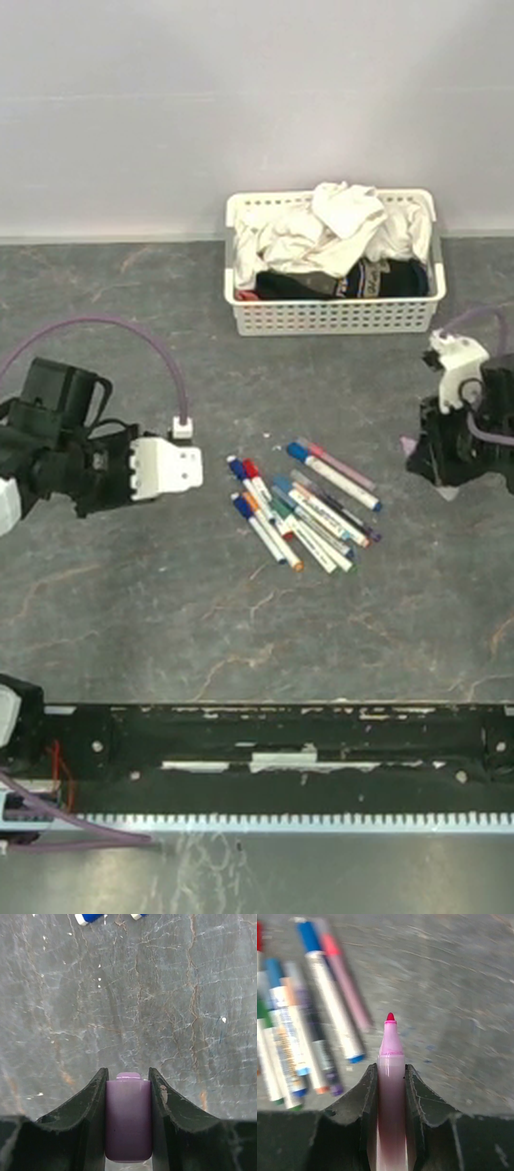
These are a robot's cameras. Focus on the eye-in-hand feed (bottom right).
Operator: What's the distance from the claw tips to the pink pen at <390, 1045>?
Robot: Approx. 27 mm
